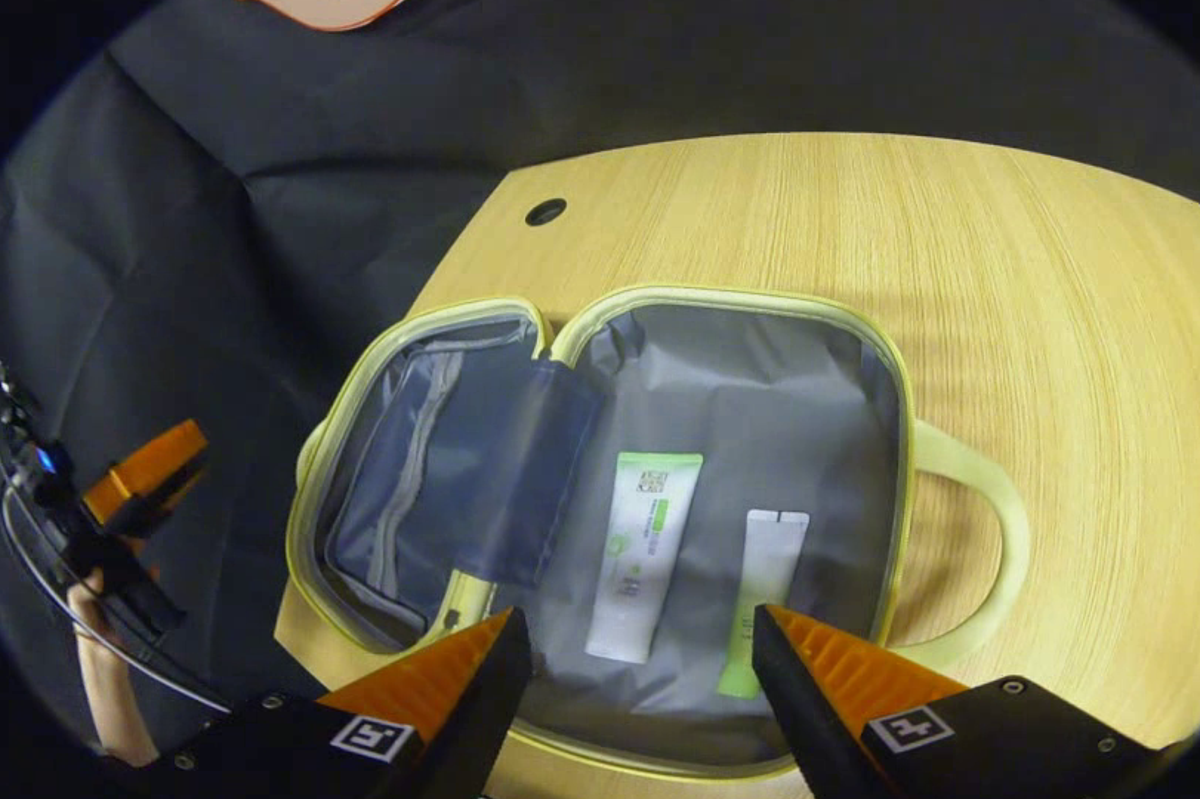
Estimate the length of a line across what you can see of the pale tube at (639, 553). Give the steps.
Physical span ≈ 4.4 cm
Opposite edges: (605, 548), (675, 560)
Span in the image = √((675 − 605)² + (560 − 548)²) = 71 px
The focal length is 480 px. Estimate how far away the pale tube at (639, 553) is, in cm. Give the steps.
Depth = focal length × physical span ÷ span in the image = 480 × 4.4 ÷ 71 = 29.7 cm
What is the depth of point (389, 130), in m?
0.491
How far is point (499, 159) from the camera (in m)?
0.569
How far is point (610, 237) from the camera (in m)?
0.476
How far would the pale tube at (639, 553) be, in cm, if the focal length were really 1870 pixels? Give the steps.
Depth = focal length × physical span ÷ span in the image = 1870 × 4.4 ÷ 71 = 115.9 cm
